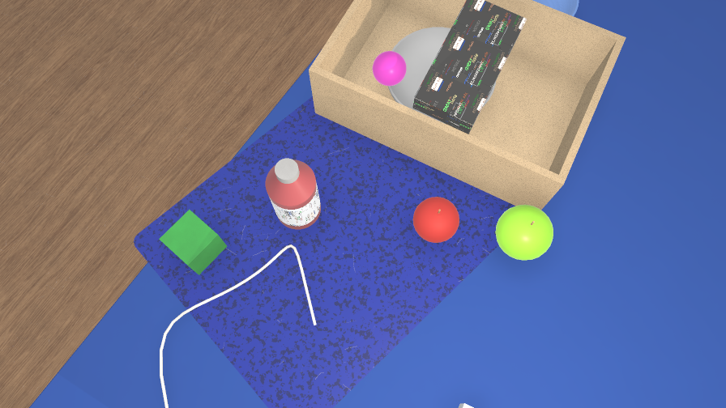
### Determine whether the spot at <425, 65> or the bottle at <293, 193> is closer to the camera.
Out of the spot at <425, 65> and the bottle at <293, 193>, closest to the camera is the bottle at <293, 193>.

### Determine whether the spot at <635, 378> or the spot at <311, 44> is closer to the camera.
Out of the spot at <635, 378> and the spot at <311, 44>, closest to the camera is the spot at <635, 378>.

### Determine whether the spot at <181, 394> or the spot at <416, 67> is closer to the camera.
Out of the spot at <181, 394> and the spot at <416, 67>, closest to the camera is the spot at <181, 394>.

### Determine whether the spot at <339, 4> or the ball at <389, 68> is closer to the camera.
Out of the spot at <339, 4> and the ball at <389, 68>, closest to the camera is the ball at <389, 68>.

